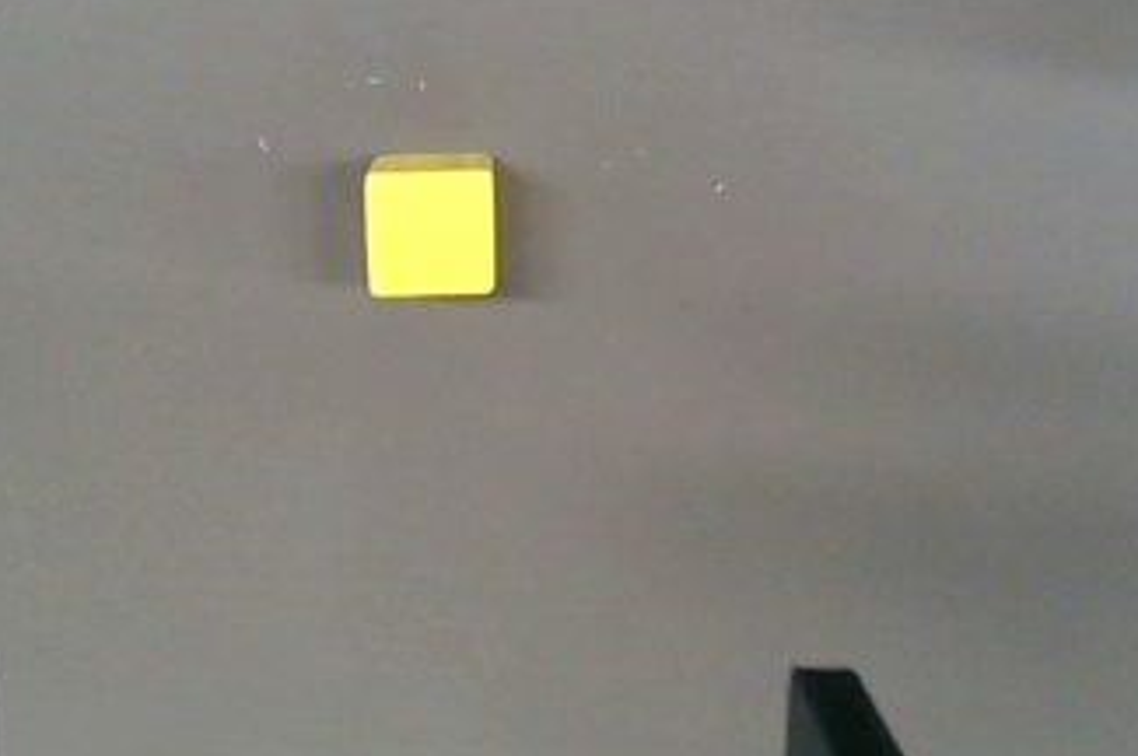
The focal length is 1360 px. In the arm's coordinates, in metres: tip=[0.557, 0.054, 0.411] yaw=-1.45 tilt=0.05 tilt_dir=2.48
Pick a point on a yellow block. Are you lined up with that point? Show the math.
Yellow block: at (432, 204)
Going straight down, the gripper lands at: (489, 221)
Error right in the picture ≈ -0.021 m
Error up in the picture ≈ 0.007 m
Picture right, in the arm's axes = (cos(yaw), sin(yaw)) = (cos(-1.45), sin(-1.45)) = (0.121, -0.993)
Picture up, in the arm's axes = (-sin(yaw), cos(yaw)) = (0.993, 0.121)
Move = error right · picture right + error up · picture up = -0.021 · (0.121, -0.993) + 0.007 · (0.993, 0.121) = (0.004, 0.022) m
Target = tip + move = (0.557, 0.054) + (0.004, 0.022) = (0.561, 0.076) m
Distance to move = √(0.004² + 0.022²) = 0.022 m
Lined up (within 0.02 m)? 0.022 ≥ 0.02, so no
